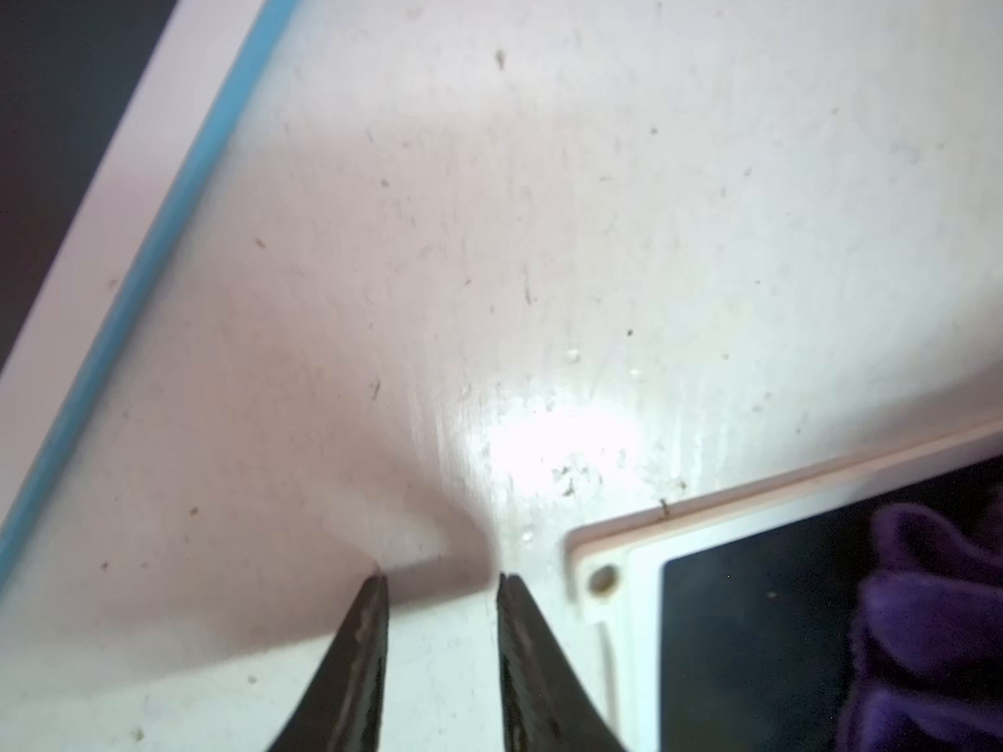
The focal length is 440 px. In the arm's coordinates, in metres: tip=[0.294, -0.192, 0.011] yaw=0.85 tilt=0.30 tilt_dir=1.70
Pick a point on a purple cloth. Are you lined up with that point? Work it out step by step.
Purple cloth: at (929, 619)
Going straight down, the gripper lands at: (435, 593)
Gap right in the image ≈ 0.119 m
Gap up in the image ≈ -0.014 m
Image right, in the arm's axes = (cos(yaw), sin(yaw)) = (cos(0.85), sin(0.85)) = (0.660, 0.751)
Image up, in the arm's axes = (-sin(yaw), cos(yaw)) = (-0.751, 0.660)
Move = gap right × image right + gap up × image up = 0.119 × (0.660, 0.751) + (-0.014) × (-0.751, 0.660) = (0.089, 0.080) m
New position = tip + move = (0.294, -0.192) + (0.089, 0.080) = (0.383, -0.112) m
Length of the move = √(0.089² + 0.080²) = 0.120 m
Lined up (within 0.02 m)? 0.120 ≥ 0.02, so no
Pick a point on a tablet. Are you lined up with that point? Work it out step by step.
Tablet: at (24, 103)
Going straight down, the gripper lands at: (435, 593)
Gap right in the image ≈ -0.058 m
Gap up in the image ≈ 0.089 m
Image right, in the arm's axes = (cos(yaw), sin(yaw)) = (cos(0.85), sin(0.85)) = (0.660, 0.751)
Image up, in the arm's axes = (-sin(yaw), cos(yaw)) = (-0.751, 0.660)
Move = gap right × image right + gap up × image up = -0.058 × (0.660, 0.751) + 0.089 × (-0.751, 0.660) = (-0.105, 0.015) m
New position = tip + move = (0.294, -0.192) + (-0.105, 0.015) = (0.189, -0.177) m
Length of the move = √((-0.105)² + 0.015²) = 0.106 m
Lined up (within 0.02 m)? 0.106 ≥ 0.02, so no
